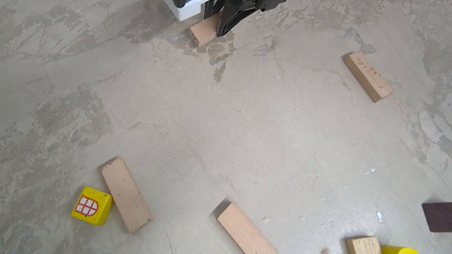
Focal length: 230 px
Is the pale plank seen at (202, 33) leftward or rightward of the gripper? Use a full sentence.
The pale plank seen at (202, 33) lies to the gripper's left.
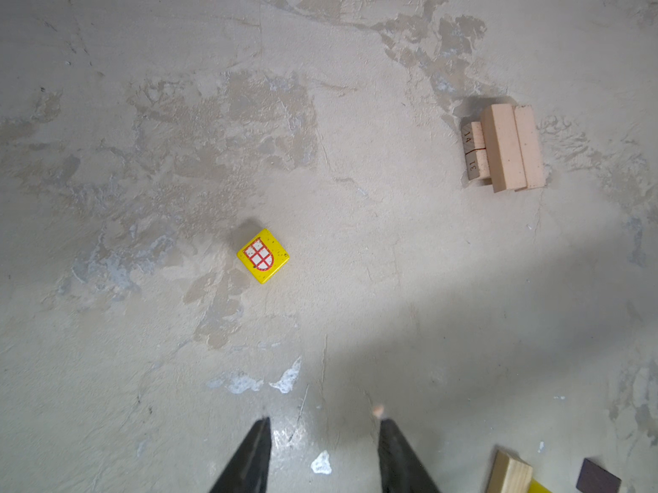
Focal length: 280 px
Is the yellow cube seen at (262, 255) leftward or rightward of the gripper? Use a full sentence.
The yellow cube seen at (262, 255) lies to the gripper's left.
